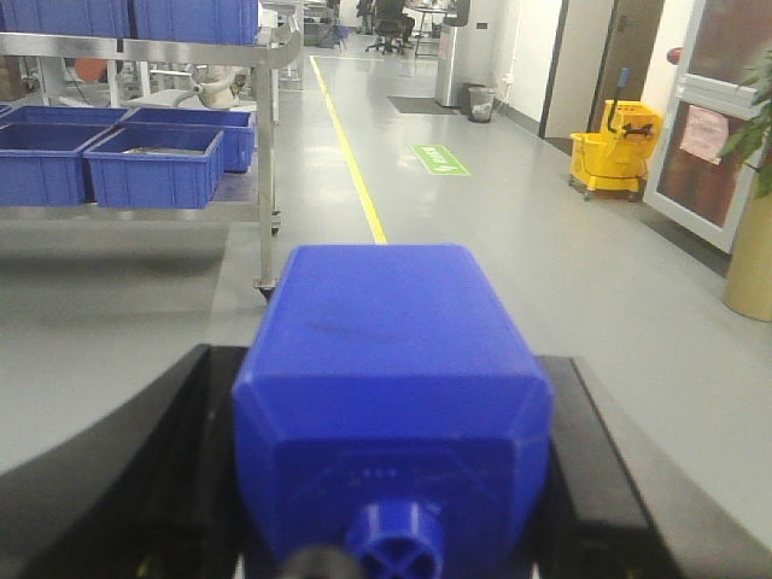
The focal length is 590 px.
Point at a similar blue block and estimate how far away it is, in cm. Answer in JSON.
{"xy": [386, 338], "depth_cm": 9.0}
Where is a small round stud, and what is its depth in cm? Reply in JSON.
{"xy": [396, 543], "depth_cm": 7.4}
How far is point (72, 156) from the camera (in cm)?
168.4
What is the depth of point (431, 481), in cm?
7.7
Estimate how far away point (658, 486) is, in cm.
7.6
